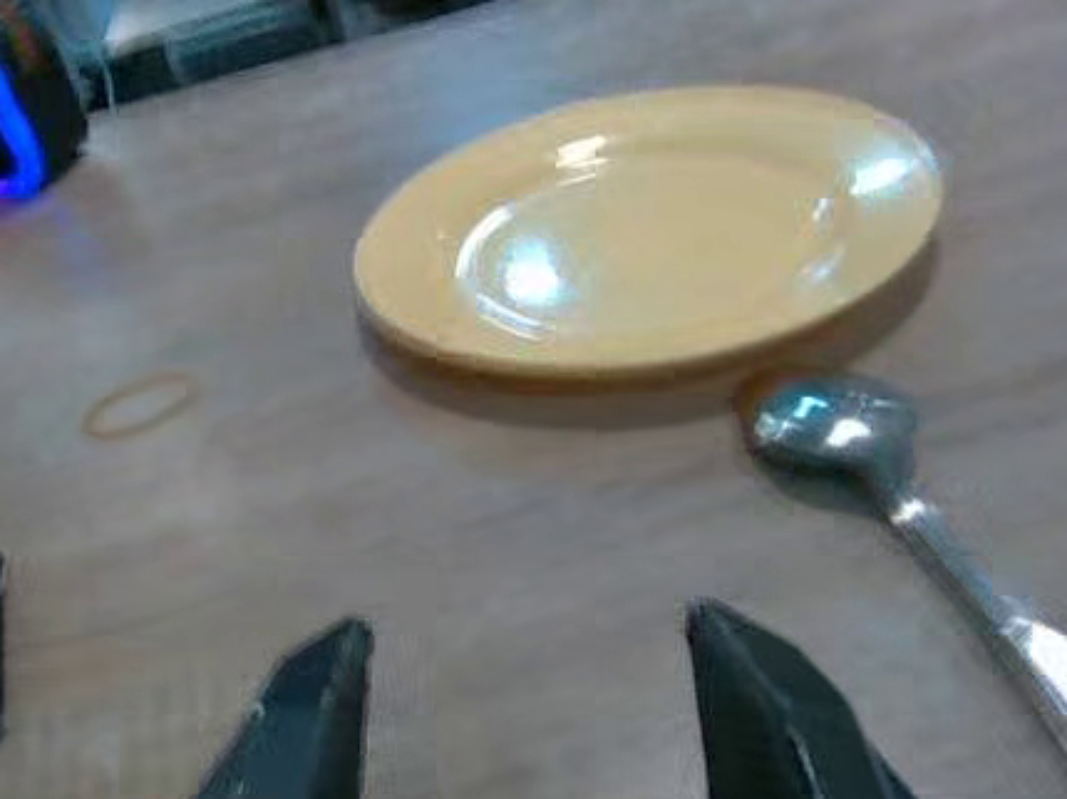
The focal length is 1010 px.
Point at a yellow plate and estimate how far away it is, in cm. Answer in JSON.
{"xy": [666, 229], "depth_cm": 38.6}
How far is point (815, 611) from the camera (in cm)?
23.5
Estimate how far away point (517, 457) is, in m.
0.307
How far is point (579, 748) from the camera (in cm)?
22.3
